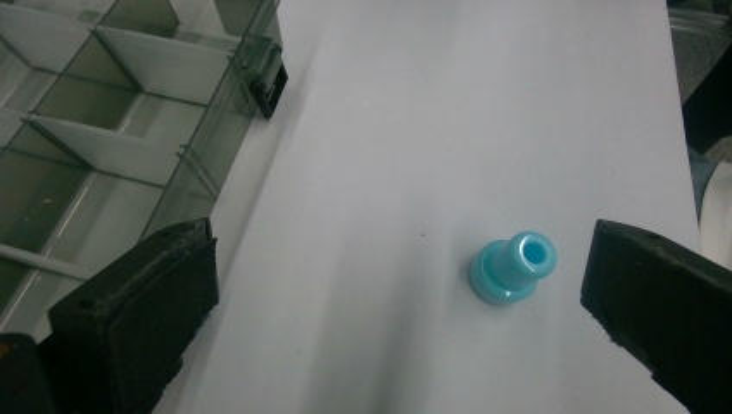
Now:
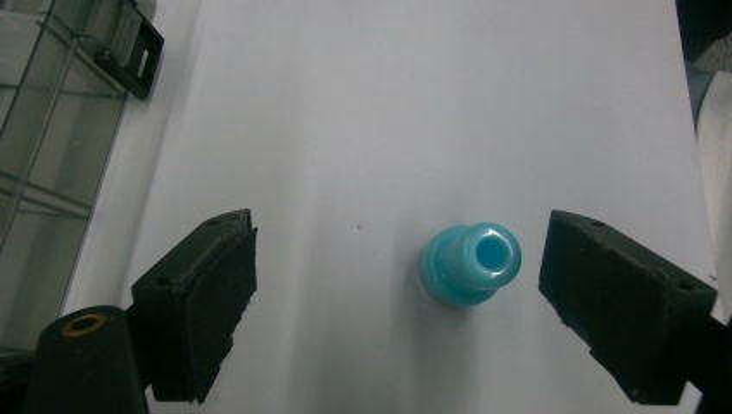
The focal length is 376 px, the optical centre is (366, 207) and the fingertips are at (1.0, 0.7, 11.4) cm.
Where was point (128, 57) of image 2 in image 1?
[269, 86]
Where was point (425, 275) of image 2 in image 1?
[474, 277]
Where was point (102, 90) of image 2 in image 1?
[242, 109]
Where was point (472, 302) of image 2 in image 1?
[513, 300]
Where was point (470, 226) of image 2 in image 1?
[518, 233]
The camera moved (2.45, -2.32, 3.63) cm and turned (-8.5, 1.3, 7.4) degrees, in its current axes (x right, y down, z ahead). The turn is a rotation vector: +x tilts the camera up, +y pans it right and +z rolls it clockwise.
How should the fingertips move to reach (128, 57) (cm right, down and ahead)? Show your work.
In image 1: (269, 86)
Lens distortion: small
Without the rotation = (269, 86) rotated by (8.5, -1.3, -7.4) degrees = (234, 35)
Parallax in x = 234 - 128 = 106 px
Pixels from centre = 234 - 366 = -132 px
Depth = (focal length * move right - pixels from centre * move ahead) / parallax = (376 * 2.45 - (-132) * 3.63) / 106 = (921.2 - (-479.16)) / 106 = 1400.36 / 106 = 13.2 cm
Right of the camera = (x - centre x) * depth / focal length = (128 - 366) * 13.2 / 376 = -8.4 cm
Down from the camera = (y - centre y) * depth / focal length = (57 - 207) * 13.2 / 376 = -5.3 cm
Offset = (right, down, depth) - fingertips = (-8.4, -5.3, 13.2) - (1.0, 0.7, 11.4) = (-9.4, -6.0, 1.8) cm
Would the fingertips close on that exact spot? no
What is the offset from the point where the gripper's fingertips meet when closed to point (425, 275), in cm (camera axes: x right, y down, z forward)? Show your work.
In image 1: (474, 277)
Lens distortion: small
Without the rotation = (474, 277) rotated by (8.5, -1.3, -7.4) degrees = (468, 207)
Parallax in y = 207 - 275 = -68 px
Pixels from centre = 207 - 207 = 0 px
Depth = (focal length * move down - pixels from centre * move ahead) / parallax = (376 * (-2.32) - 0 * 3.63) / (-68) = (-872.32 - 0) / (-68) = -872.32 / (-68) = 12.8 cm
Right of the camera = (x - centre x) * depth / focal length = (425 - 366) * 12.8 / 376 = 2.0 cm
Down from the camera = (y - centre y) * depth / focal length = (275 - 207) * 12.8 / 376 = 2.3 cm
Offset = (right, down, depth) - fingertips = (2.0, 2.3, 12.8) - (1.0, 0.7, 11.4) = (1.0, 1.6, 1.4) cm
Would the fingertips close on that exact spot? no
